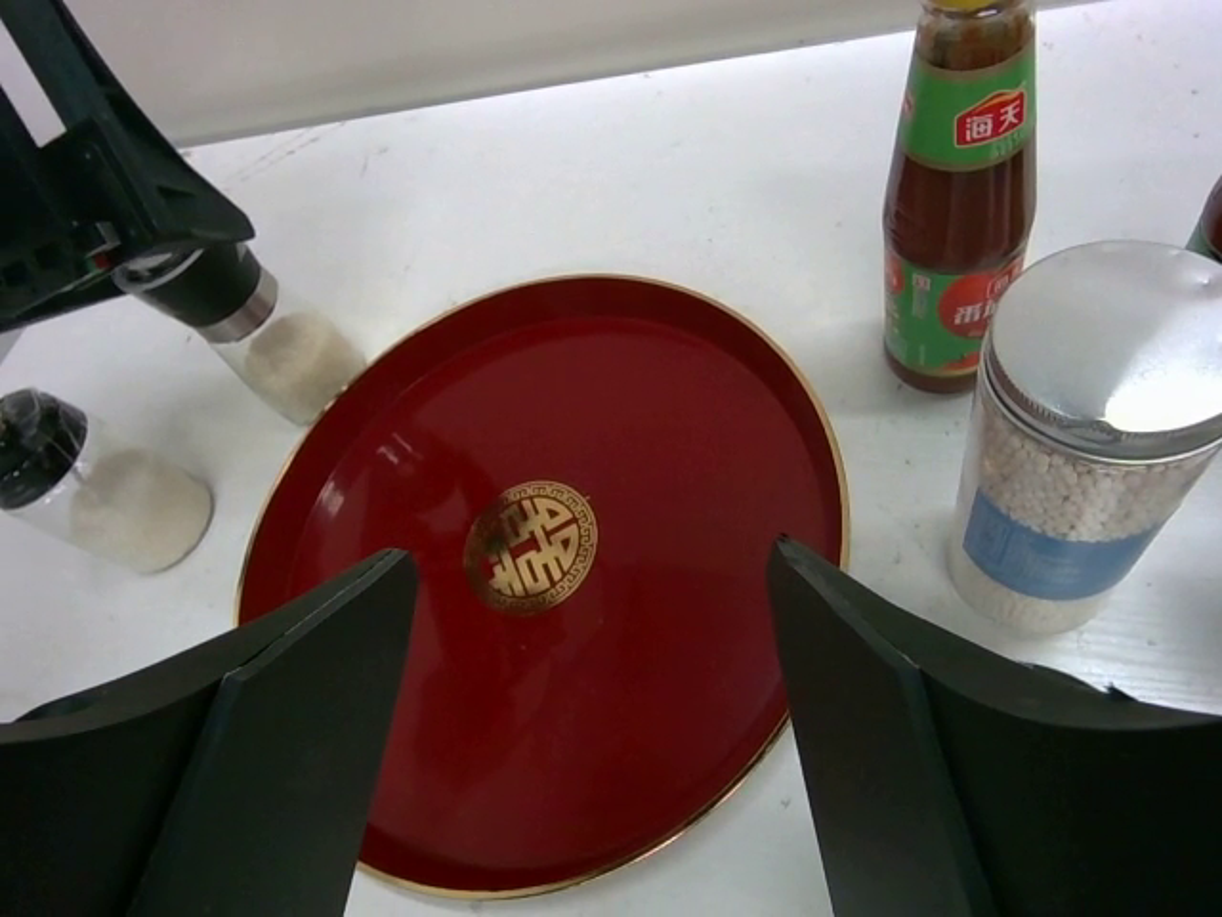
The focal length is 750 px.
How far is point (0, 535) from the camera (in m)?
0.500
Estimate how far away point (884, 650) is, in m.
0.089
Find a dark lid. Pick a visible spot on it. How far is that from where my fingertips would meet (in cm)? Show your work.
Where the fingertips would meet: at (589, 563), depth ≈ 14.9 cm
Dark lid: at (44, 428), depth ≈ 36.4 cm
Ahead = object depth - fingertip depth = 36.4 - 14.9 = 21.5 cm
Right of the fingertips ≈ -27.4 cm
Down from the fingertips ≈ -3.7 cm
Straight-line distance = sqrt(ahead^2 + right^2 + down^2) = sqrt(21.5^2 + (-27.4)^2 + (-3.7)^2) = 35.0 cm
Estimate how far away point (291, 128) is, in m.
0.677
